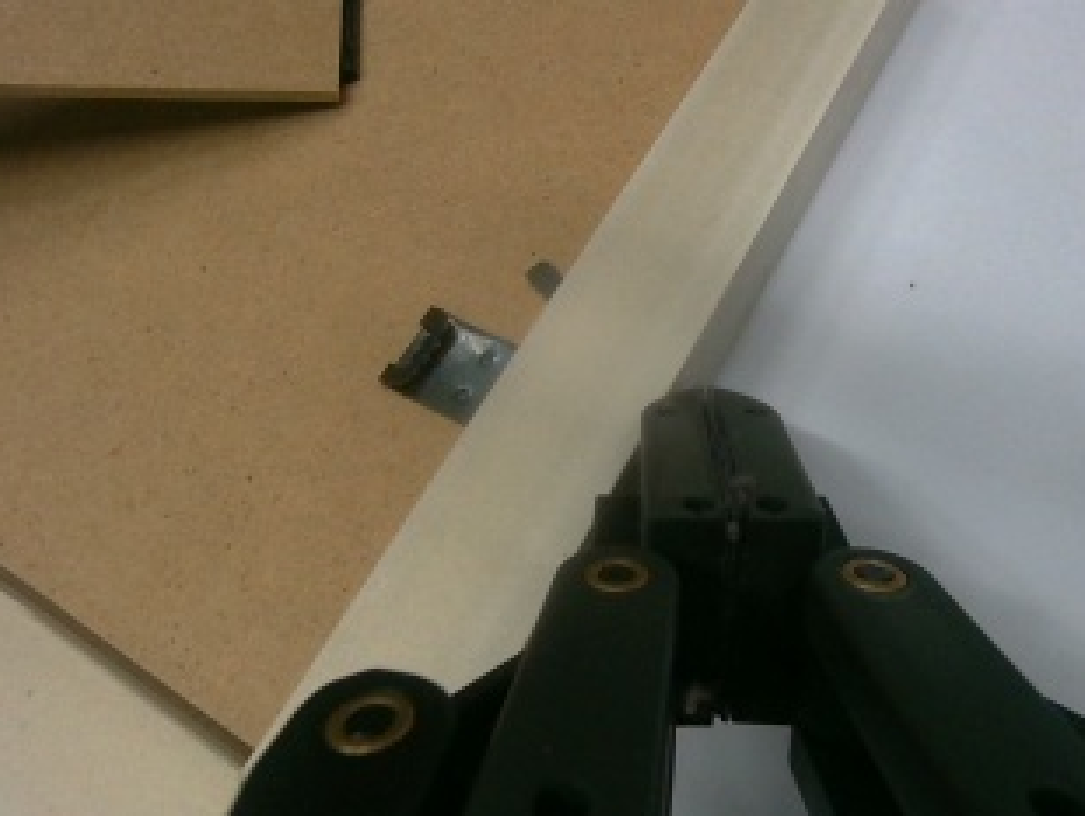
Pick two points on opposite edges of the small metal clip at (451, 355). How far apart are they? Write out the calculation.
Real size ~ 1.6 cm
Edge pixels: (428, 403), (468, 322)
Size in the image = sqrt((468 - 428)**2 + (403 - 322)**2) = 90 px
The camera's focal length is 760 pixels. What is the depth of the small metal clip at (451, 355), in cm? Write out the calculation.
Depth = focal length * real size / size in the image = 760 * 1.6 / 90 = 13.5 cm
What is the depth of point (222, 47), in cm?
17.8
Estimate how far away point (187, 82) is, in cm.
17.4
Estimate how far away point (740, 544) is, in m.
0.075
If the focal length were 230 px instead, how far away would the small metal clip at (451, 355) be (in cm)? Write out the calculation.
Depth = focal length * real size / size in the image = 230 * 1.6 / 90 = 4.1 cm
